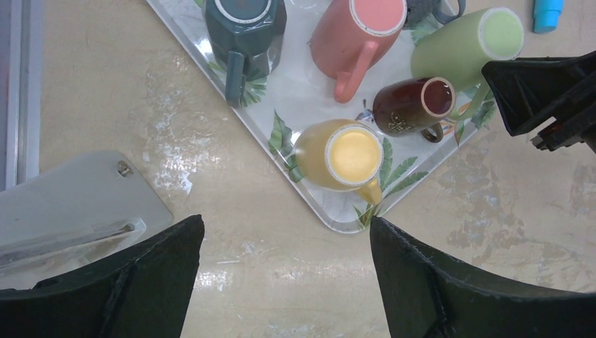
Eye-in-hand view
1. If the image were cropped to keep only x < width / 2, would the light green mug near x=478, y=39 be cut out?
Yes
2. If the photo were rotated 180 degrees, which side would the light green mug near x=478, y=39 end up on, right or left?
Left
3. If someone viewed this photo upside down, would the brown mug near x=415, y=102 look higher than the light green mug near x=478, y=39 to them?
Yes
